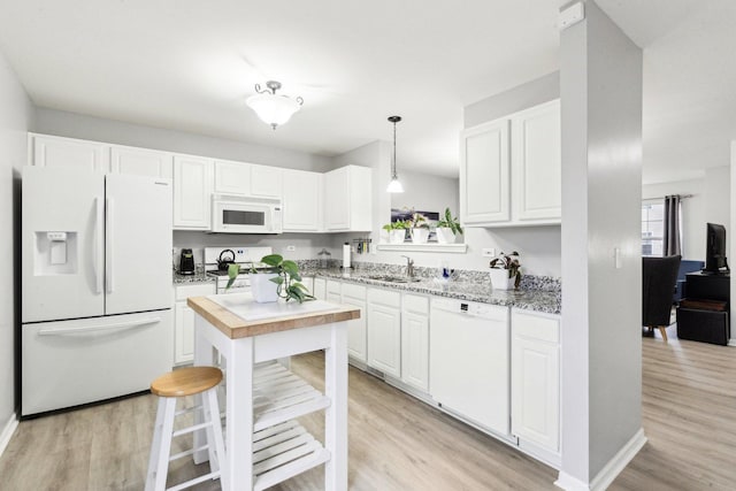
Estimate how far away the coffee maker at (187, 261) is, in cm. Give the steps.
Edges: (187, 248), (186, 275)
True span: about 27.6 cm
Span in pixels = sqrt((187 - 186)^2 + (275 - 248)^2) = 27 px
Focal length: about 360 px
Distance = focal length * true span / span in pixels = 360 * 27.6 / 27 = 368.0 cm
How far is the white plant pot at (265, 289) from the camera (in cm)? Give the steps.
Edges: (263, 272), (263, 303)
True span: about 15.4 cm
Span in pixels = 303 - 272 = 31 px
Distance = focal length * true span / span in pixels = 360 * 15.4 / 31 = 178.8 cm
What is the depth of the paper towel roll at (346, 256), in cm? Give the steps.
Edges: (347, 242), (346, 269)
True span: about 34.8 cm
Span in pixels = sqrt((347 - 346)^2 + (269 - 242)^2) = 27 px
Distance = focal length * true span / span in pixels = 360 * 34.8 / 27 = 464.0 cm
